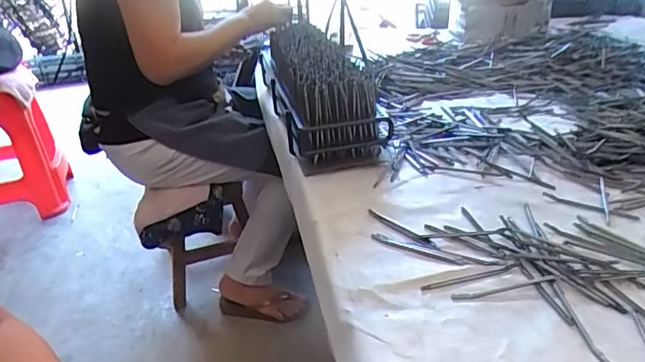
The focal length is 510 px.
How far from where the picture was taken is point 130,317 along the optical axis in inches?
49.97

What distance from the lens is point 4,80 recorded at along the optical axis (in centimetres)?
148.2

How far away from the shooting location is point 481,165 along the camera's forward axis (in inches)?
31.00

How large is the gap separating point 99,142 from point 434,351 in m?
0.875

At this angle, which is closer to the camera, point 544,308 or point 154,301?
point 544,308

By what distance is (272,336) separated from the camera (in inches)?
47.20

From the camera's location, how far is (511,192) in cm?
73.2

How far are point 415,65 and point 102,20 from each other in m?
0.662

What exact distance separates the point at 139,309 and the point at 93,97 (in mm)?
541

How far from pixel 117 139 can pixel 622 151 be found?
3.034 feet

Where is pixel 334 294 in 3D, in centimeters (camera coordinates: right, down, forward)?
(1.3, 12.5, 56.5)

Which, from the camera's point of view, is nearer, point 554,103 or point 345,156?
point 345,156

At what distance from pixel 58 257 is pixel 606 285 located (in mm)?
1452

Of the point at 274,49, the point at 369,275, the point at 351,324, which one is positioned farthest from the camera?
the point at 274,49

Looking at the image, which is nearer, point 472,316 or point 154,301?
point 472,316

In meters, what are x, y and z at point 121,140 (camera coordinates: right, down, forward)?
(-0.414, -0.084, 1.058)

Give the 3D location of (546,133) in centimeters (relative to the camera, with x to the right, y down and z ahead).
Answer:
(37.0, -7.9, 85.0)

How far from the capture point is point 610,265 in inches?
22.18

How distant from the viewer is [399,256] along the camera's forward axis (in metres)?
0.620

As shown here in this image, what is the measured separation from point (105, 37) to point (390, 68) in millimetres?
576

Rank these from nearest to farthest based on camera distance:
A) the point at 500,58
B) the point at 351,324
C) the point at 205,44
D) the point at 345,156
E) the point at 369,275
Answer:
the point at 351,324 → the point at 369,275 → the point at 345,156 → the point at 205,44 → the point at 500,58

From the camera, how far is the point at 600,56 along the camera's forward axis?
1162 mm

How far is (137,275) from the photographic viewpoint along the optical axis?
4.572ft
